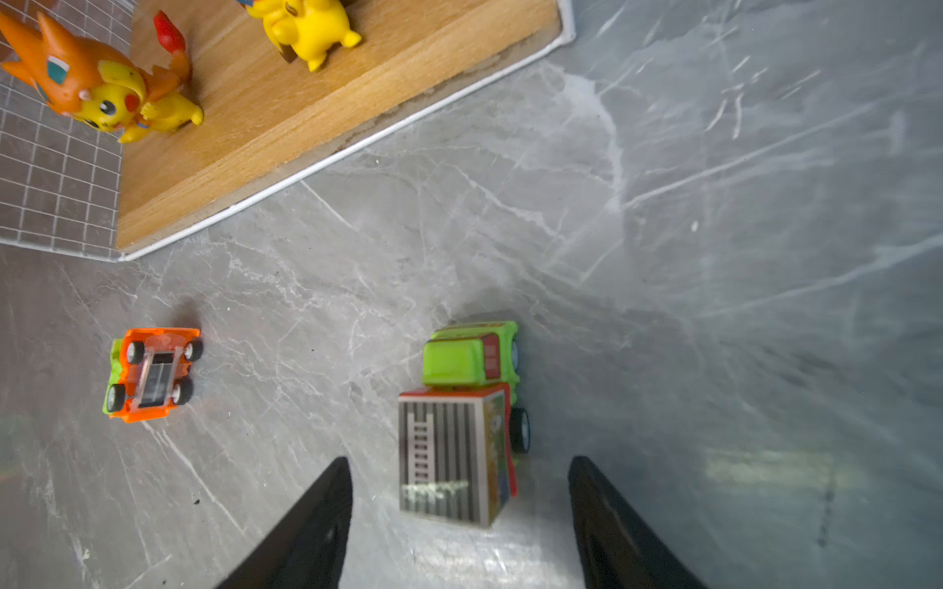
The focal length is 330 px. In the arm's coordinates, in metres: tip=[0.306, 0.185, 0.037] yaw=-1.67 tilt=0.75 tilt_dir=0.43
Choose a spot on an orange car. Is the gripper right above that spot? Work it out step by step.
Orange car: pixel (153, 374)
Going straight down, the gripper lands at: (456, 473)
Gap right in the image ≈ -0.175 m
Gap up in the image ≈ 0.019 m
Image right, in the arm's axes = (cos(yaw), sin(yaw)) = (cos(-1.67), sin(-1.67)) = (-0.099, -0.995)
Image up, in the arm's axes = (-sin(yaw), cos(yaw)) = (0.995, -0.099)
Move = gap right * image right + gap up * image up = -0.175 * (-0.099, -0.995) + 0.019 * (0.995, -0.099) = (0.036, 0.172) m
Goal = tip + move = (0.306, 0.185) + (0.036, 0.172) = (0.342, 0.357) m
Length of the move = sqrt(0.036^2 + 0.172^2) = 0.176 m
Lined up (within 0.02 m)? 0.176 >= 0.02, so no
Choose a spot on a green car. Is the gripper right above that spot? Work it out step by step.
Green car: pixel (465, 423)
Going straight down, the gripper lands at: (456, 473)
Gap right in the image ≈ 0.008 m
Gap up in the image ≈ 0.015 m
Image right, in the arm's axes = (cos(yaw), sin(yaw)) = (cos(-1.67), sin(-1.67)) = (-0.099, -0.995)
Image up, in the arm's axes = (-sin(yaw), cos(yaw)) = (0.995, -0.099)
Move = gap right * image right + gap up * image up = 0.008 * (-0.099, -0.995) + 0.015 * (0.995, -0.099) = (0.014, -0.009) m
Goal = tip + move = (0.306, 0.185) + (0.014, -0.009) = (0.320, 0.176) m
Length of the move = sqrt(0.014^2 + (-0.009)^2) = 0.017 m
Lined up (within 0.02 m)? 0.017 < 0.02, so yes
